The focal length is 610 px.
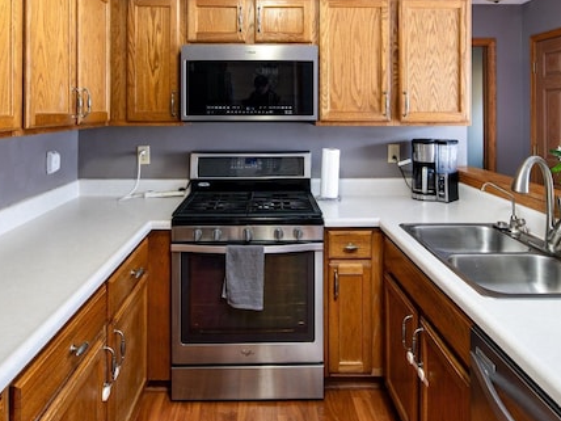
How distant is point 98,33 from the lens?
115 inches

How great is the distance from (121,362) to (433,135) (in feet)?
7.31

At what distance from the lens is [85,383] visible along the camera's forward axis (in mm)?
1675

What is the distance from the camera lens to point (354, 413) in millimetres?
2704

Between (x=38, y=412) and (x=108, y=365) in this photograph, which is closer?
(x=38, y=412)

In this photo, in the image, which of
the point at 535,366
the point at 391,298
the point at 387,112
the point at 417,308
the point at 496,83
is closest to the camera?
the point at 535,366

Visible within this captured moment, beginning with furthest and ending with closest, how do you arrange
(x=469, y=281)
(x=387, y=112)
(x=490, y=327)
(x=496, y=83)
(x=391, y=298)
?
(x=496, y=83), (x=387, y=112), (x=391, y=298), (x=469, y=281), (x=490, y=327)

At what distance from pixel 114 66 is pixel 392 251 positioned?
1682 millimetres

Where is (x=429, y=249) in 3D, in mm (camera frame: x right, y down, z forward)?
(518, 138, 2140)

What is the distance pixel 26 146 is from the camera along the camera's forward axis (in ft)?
8.77

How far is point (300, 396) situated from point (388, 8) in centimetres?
197

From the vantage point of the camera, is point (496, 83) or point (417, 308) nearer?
point (417, 308)

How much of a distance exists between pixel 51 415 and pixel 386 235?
169 centimetres

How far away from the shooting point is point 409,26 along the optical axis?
3.16 metres

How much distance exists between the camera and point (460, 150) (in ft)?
11.7

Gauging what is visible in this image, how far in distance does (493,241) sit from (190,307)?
1.34 m

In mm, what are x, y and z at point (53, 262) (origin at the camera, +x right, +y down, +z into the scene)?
(-711, 164, 1910)

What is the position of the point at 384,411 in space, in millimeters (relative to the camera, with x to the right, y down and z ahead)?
(469, 902, 2729)

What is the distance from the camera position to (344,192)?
351cm

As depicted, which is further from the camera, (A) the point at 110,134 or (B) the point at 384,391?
(A) the point at 110,134

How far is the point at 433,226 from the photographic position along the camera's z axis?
259 cm

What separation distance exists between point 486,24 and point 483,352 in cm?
474

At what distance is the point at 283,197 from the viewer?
322 centimetres
